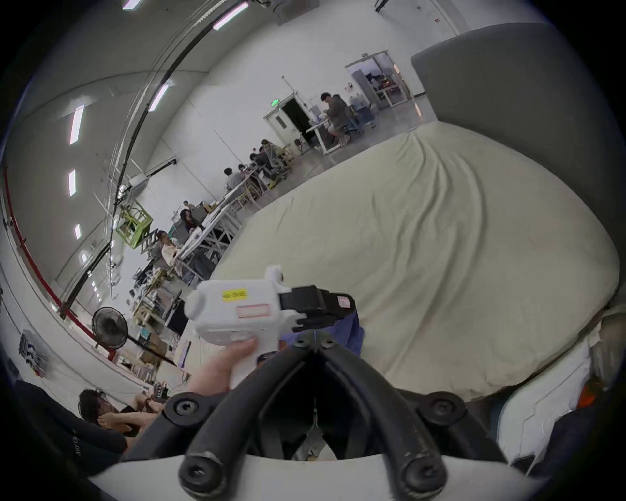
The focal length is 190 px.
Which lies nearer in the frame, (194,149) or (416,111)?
(416,111)

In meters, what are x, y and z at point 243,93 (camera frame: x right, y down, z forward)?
(-2.542, -5.759, 4.881)

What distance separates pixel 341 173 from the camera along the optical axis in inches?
45.17

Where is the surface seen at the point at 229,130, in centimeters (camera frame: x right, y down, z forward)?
(-335.2, -478.2, 591.8)

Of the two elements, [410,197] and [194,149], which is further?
[194,149]

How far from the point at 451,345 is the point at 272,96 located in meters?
7.584

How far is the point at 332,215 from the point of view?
2.703ft

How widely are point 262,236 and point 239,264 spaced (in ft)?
0.763

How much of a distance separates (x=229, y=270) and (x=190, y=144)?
8.582 meters

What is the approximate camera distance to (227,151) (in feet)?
21.394

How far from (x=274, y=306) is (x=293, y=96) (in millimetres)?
7271

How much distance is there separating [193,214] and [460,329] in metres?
3.308

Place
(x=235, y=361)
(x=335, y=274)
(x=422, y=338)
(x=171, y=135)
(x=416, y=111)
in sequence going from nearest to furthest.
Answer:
(x=235, y=361)
(x=422, y=338)
(x=335, y=274)
(x=416, y=111)
(x=171, y=135)

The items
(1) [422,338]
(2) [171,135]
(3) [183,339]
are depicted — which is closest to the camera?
(1) [422,338]

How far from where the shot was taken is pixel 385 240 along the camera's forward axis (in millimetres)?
540

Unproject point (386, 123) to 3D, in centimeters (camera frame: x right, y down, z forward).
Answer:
(174.4, -301.0, 350.8)

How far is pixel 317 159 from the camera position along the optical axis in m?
4.282

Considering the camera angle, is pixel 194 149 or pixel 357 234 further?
pixel 194 149

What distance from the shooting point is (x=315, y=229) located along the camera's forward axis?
829mm

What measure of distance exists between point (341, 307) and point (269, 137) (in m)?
7.518

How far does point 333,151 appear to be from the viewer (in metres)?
3.992

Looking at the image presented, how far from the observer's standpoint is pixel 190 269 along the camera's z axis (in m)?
2.381

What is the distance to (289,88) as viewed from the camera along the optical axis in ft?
15.641
